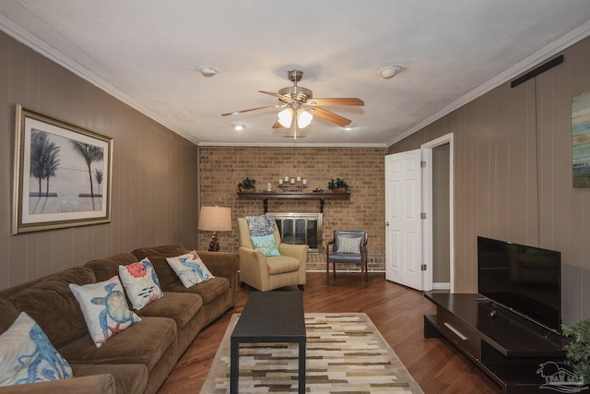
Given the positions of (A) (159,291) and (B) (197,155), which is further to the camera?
(B) (197,155)

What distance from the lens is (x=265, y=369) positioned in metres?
2.53

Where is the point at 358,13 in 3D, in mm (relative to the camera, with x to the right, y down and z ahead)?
(375, -1088, 1941)

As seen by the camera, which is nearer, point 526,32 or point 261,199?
point 526,32

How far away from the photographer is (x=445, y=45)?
7.76 feet

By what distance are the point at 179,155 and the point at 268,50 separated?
3245 millimetres

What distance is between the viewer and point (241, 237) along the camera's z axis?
493cm

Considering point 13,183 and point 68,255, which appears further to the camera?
point 68,255

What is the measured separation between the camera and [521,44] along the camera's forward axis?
236 centimetres

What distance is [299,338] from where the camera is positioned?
6.85 feet

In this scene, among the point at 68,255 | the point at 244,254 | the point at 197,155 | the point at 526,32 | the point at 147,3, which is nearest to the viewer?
the point at 147,3

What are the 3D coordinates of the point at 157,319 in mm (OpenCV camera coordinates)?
(-1021, 908, 2424)

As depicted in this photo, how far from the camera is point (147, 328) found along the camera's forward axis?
2.24 meters

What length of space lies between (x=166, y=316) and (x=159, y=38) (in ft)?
6.80

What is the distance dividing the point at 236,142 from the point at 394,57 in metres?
4.09

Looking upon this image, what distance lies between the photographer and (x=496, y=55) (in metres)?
2.54

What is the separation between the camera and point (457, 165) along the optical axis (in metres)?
3.79

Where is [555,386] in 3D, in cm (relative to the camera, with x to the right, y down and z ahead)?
(162, 118, 204)

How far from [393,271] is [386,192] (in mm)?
1315

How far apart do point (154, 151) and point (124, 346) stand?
280 centimetres

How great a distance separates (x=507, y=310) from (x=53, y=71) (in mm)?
4008

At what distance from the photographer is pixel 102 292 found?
218 centimetres

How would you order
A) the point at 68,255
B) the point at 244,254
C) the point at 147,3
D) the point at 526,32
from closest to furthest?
1. the point at 147,3
2. the point at 526,32
3. the point at 68,255
4. the point at 244,254
